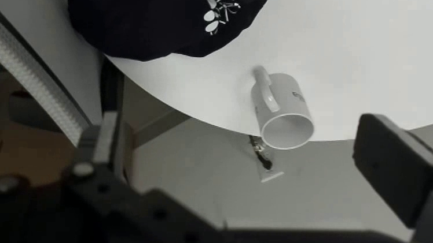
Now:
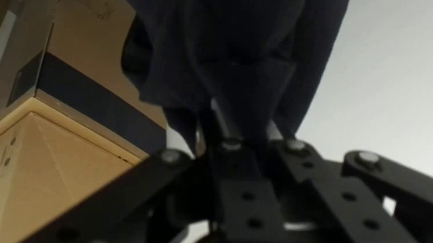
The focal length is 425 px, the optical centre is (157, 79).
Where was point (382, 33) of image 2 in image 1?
[350, 171]
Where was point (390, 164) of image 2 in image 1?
on the gripper
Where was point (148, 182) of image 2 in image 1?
on the gripper
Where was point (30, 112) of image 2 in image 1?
out of view
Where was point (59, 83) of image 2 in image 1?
out of view
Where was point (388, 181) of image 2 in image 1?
on the gripper
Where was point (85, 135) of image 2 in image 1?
out of view
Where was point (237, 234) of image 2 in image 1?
on the gripper
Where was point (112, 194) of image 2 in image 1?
on the gripper
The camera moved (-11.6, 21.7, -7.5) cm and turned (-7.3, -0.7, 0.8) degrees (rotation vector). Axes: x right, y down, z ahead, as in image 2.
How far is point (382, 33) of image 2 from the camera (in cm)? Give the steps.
Match in image 1: (350, 171)
Lens distortion: small
Without the rotation = (350, 171) rotated by (7.3, 0.7, -0.8) degrees = (353, 113)
Parallax in y = 113 - 33 = 80 px
Pixels from centre = 113 - 79 = 34 px
Depth = (focal length × move down - pixels from centre × move ahead) / parallax = (425 × 21.7 - 34 × (-7.5)) / 80 = (9222.5 - (-255)) / 80 = 9477.5 / 80 = 118.5 cm
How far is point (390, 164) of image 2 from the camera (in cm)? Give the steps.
Match in image 1: it moves with the camera, so can't triangulate
Depth by eye ≈ 11.9 cm
